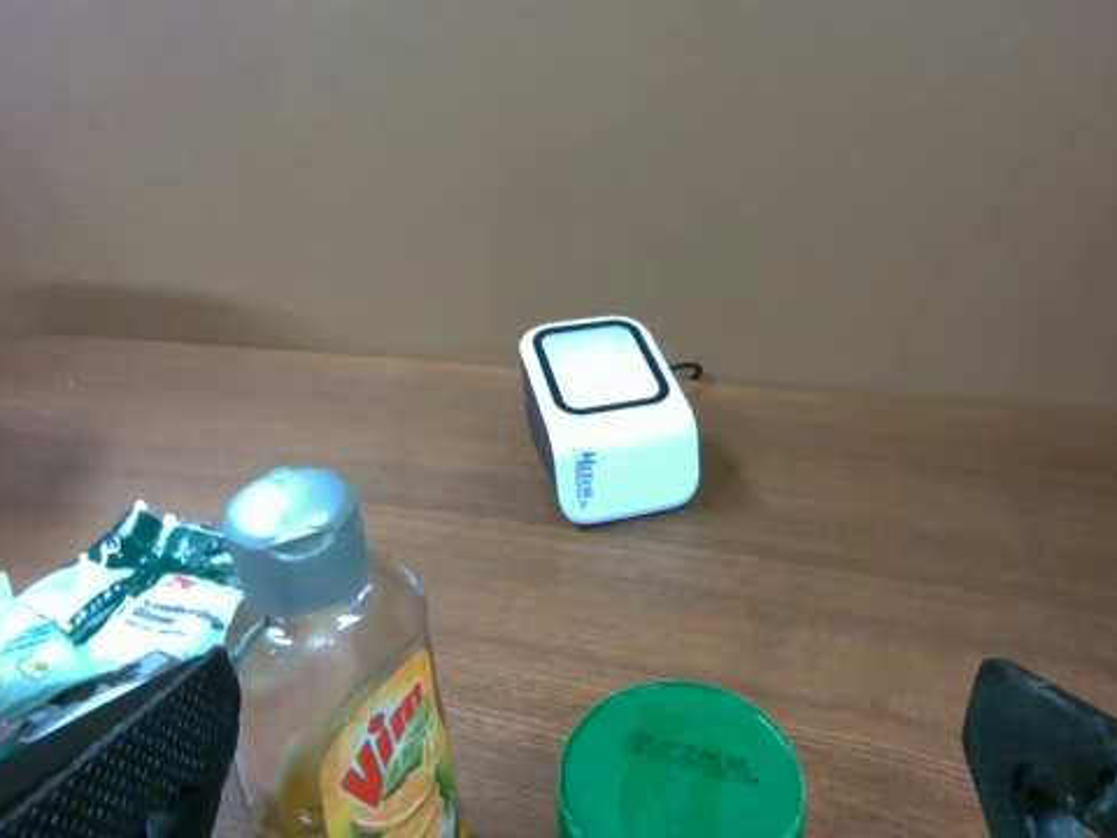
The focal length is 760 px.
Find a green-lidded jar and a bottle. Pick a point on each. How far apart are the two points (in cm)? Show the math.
Green-lidded jar: pixel (680, 769), depth ≈ 20.2 cm
Bottle: pixel (343, 741), depth ≈ 19.0 cm
Offset across the image ≈ 8.8 cm
Depth offset = 20.2 − 19.0 = 1.2 cm
Distance = √(offset across the image² + depth offset²) = √(8.8² + 1.2²) = 8.9 cm
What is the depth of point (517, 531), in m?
0.450
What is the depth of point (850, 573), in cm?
40.5
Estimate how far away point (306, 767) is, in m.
0.191
